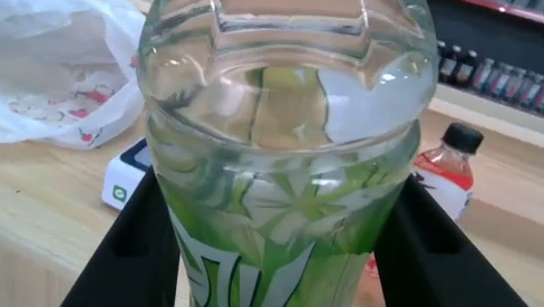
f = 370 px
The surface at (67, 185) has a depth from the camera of 45 centimeters.
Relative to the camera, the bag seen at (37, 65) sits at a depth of 69 centimeters.
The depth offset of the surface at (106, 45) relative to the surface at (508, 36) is -130 centimeters.
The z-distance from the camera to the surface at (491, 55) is 204 centimeters.
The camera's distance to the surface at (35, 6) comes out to 62 centimeters.
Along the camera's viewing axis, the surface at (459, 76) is 194 centimeters out.
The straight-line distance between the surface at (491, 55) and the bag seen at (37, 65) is 215 centimeters.
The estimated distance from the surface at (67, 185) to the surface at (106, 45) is 35 centimeters.
